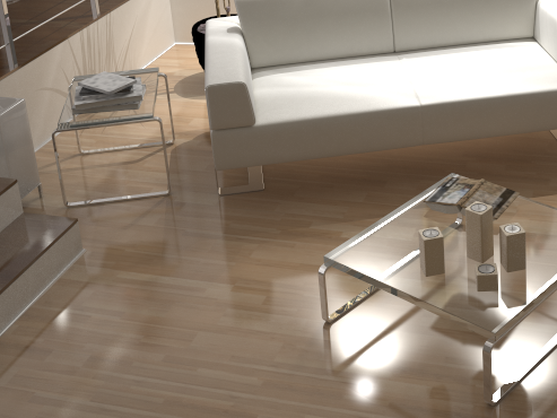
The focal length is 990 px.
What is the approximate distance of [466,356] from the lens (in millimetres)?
3312

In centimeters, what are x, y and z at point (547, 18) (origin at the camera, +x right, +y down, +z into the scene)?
(125, -87, 446)

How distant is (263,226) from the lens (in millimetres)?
4159

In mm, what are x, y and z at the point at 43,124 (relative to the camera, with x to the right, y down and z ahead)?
(-1171, -426, 5056)

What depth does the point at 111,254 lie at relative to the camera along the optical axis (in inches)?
161

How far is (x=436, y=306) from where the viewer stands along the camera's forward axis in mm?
3132

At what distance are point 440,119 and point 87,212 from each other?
1.57 meters

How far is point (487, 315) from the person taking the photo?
3065mm

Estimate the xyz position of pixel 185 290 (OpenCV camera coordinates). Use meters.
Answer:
(-0.34, 0.29, 3.81)

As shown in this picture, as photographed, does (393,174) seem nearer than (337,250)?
No

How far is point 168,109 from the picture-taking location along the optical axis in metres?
4.84

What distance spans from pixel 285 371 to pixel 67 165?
6.38ft

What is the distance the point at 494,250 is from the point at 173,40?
3377 mm

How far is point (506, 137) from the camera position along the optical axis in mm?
4638

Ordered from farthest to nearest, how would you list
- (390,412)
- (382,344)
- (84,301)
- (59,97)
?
1. (59,97)
2. (84,301)
3. (382,344)
4. (390,412)

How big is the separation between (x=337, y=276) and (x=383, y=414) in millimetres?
758

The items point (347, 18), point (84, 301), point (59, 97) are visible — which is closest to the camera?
point (84, 301)

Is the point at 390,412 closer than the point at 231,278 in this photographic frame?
Yes

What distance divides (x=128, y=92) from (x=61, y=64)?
928 mm

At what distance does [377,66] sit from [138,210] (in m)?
1.24

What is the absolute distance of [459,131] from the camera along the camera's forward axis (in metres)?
4.19

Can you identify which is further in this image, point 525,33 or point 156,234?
point 525,33

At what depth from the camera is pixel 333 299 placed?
3663 mm
